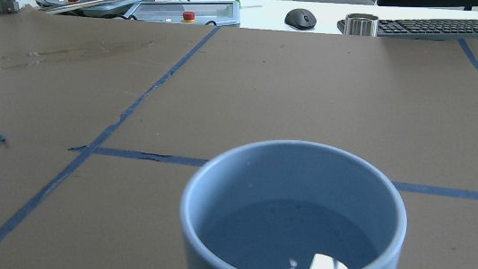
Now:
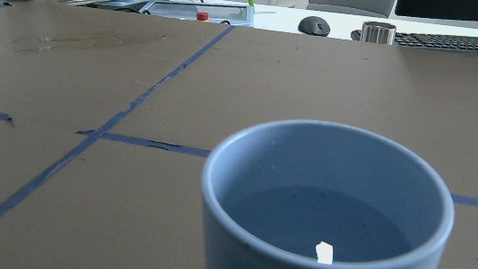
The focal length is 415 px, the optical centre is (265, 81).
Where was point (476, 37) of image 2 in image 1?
[460, 19]
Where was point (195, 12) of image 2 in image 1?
[181, 11]
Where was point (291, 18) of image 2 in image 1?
[277, 11]
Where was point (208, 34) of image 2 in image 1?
[194, 37]
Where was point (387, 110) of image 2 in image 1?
[370, 105]
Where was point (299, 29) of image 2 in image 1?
[286, 22]
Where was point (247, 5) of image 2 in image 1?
[233, 1]
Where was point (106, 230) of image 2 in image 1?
[103, 246]
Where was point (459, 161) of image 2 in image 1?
[438, 153]
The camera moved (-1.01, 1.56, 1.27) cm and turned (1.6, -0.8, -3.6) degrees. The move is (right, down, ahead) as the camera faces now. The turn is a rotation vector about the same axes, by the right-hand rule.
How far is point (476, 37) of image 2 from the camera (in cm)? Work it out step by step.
In image 1: (460, 19)
Lens distortion: small
Without the rotation = (460, 19) rotated by (-1.6, 0.8, 3.6) degrees = (470, 43)
Disparity in x = 470 - 476 = -6 px, too small to triangulate
Depth: about 110.3 cm
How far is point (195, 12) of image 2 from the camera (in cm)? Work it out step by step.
In image 1: (181, 11)
Lens distortion: small
Without the rotation = (181, 11) rotated by (-1.6, 0.8, 3.6) degrees = (192, 18)
Disparity in y = 18 - 12 = 6 px, too small to triangulate
Depth: about 110.1 cm
